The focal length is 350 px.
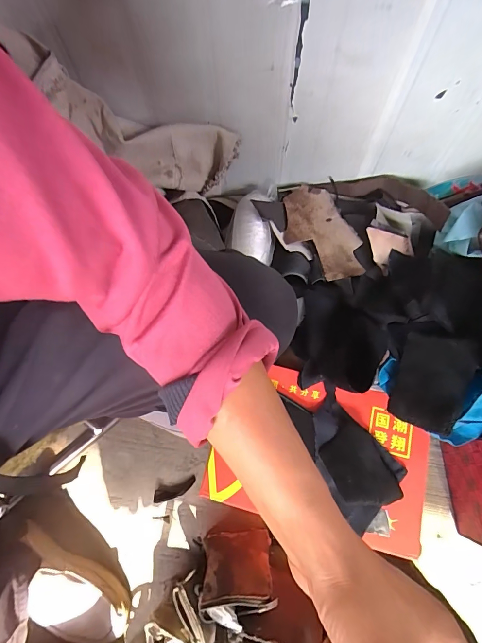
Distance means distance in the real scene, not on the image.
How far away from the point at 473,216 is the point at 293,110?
0.295 m

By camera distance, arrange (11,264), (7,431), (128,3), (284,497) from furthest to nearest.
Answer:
(128,3) > (7,431) > (284,497) > (11,264)

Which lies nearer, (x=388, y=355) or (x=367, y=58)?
(x=367, y=58)

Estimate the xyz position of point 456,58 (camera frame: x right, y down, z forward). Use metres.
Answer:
(0.229, -0.278, 0.369)

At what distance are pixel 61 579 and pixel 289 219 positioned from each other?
2.185 ft

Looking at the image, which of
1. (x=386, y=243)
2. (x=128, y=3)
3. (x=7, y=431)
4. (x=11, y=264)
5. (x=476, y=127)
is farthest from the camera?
(x=386, y=243)

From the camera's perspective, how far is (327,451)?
1.637 ft

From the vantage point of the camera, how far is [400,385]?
493mm

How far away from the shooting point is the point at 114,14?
1.346 ft

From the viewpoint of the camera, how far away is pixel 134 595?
57.1 cm

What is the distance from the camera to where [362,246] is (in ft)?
1.826

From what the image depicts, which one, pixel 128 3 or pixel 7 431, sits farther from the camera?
pixel 128 3

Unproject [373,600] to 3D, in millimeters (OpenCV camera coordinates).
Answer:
(74, 155, 194)

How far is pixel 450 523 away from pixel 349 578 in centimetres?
51.0

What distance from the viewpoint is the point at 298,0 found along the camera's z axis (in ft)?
1.030

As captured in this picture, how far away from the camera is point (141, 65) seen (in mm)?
457

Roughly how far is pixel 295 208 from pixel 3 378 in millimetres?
480

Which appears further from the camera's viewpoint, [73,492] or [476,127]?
[73,492]

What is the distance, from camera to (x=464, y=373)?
0.456 metres

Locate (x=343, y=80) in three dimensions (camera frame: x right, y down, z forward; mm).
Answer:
(124, -289, 419)

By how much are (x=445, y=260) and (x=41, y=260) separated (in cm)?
52.9

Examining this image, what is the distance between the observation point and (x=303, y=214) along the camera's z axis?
58.9 cm

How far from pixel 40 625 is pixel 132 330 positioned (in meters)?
0.575
